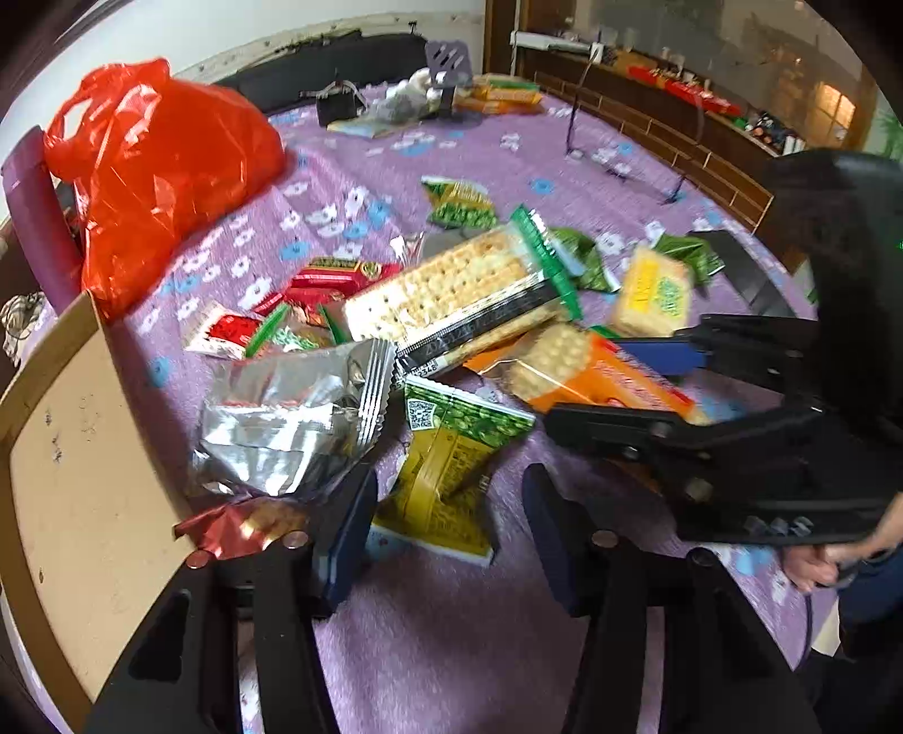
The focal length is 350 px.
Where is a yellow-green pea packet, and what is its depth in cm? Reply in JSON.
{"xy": [446, 475], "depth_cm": 11.9}
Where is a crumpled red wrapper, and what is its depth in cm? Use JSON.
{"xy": [237, 523], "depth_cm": 8.9}
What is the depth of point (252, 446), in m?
0.121
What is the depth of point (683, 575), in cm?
6.0
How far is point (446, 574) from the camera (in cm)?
12.1
